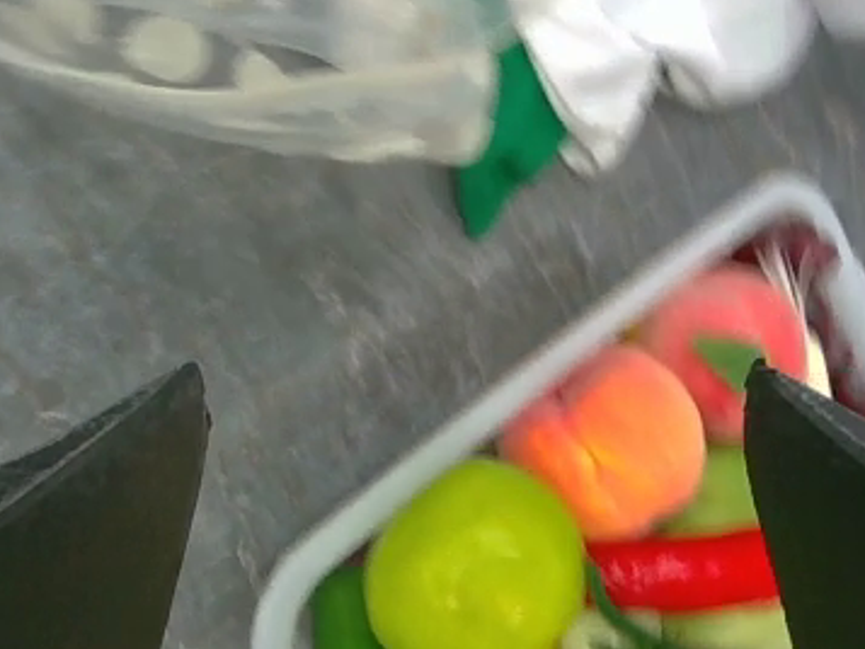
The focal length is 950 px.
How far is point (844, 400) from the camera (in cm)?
46.1
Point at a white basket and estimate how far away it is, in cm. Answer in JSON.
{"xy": [783, 197], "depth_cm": 46.1}
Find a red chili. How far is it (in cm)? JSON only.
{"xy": [686, 572], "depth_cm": 35.0}
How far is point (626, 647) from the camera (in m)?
0.348
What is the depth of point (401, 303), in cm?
46.2
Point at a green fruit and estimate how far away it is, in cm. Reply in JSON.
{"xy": [476, 582], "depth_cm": 29.5}
